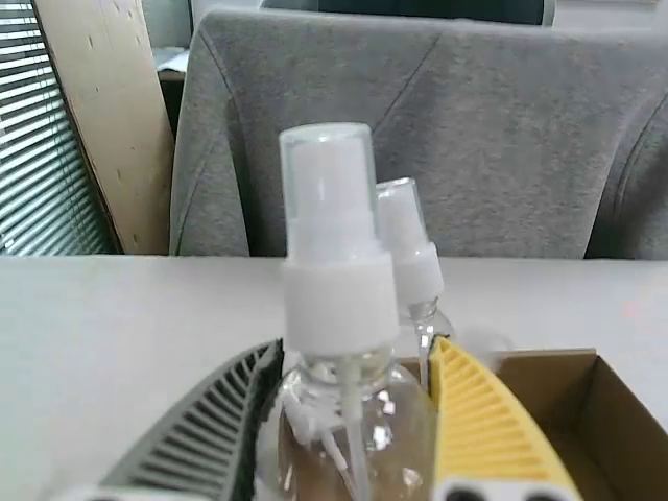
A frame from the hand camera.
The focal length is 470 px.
Looking through the camera, the cardboard box at (585,407) is about 9.6in away.
Comparing the held spray bottle at (334,314) with pixel (199,359), the nearer to the camera is the held spray bottle at (334,314).
Checking pixel (215,462) against pixel (541,51), the one with less depth is pixel (215,462).
